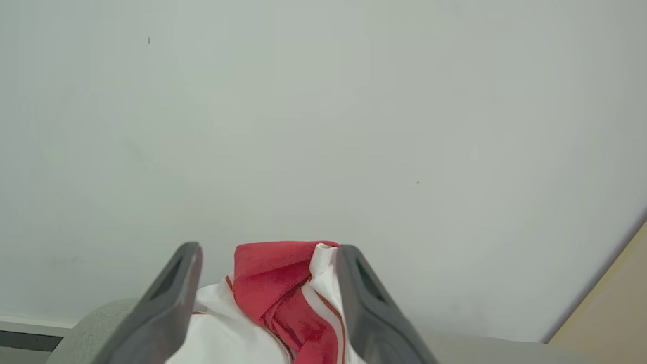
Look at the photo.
Tell me how far into the scene the spot at <521, 146> sits, measured from the camera. [m]
0.798 m
Looking at this photo, is the clothing at <266, 352> or the spot at <117, 55> farther from where the picture was taken?
the spot at <117, 55>
What depth does the camera see the spot at <150, 144> at? [m]
0.519 m
Estimate the camera's range to the spot at <157, 328>. [m]
0.071 m
